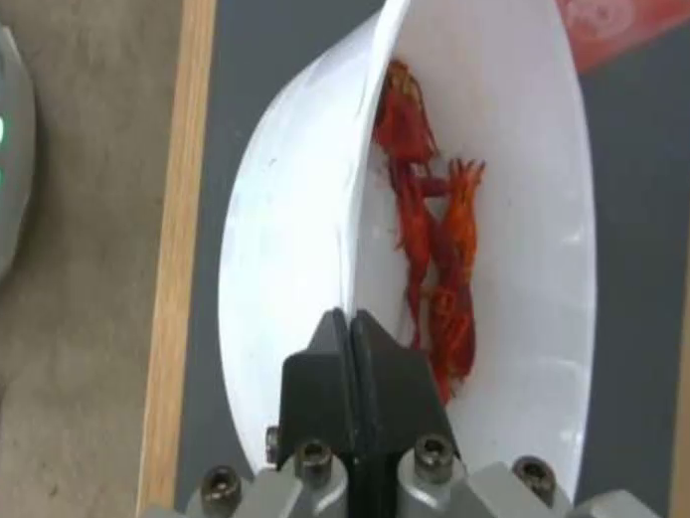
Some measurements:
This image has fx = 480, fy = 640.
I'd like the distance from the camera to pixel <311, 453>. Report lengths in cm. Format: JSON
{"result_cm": 9.4}

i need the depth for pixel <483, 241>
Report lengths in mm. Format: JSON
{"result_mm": 266}

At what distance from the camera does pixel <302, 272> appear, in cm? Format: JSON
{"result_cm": 15.8}

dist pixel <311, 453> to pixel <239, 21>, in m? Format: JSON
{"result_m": 0.289}

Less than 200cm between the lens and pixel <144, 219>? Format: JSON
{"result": true}

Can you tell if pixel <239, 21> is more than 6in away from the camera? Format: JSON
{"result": true}

